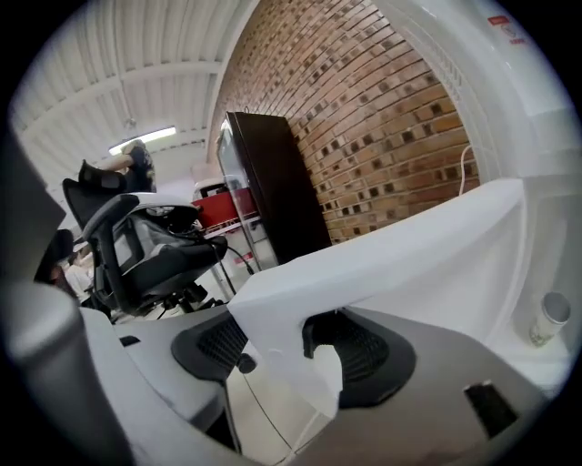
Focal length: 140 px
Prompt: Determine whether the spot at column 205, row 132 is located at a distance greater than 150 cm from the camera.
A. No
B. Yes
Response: B. Yes

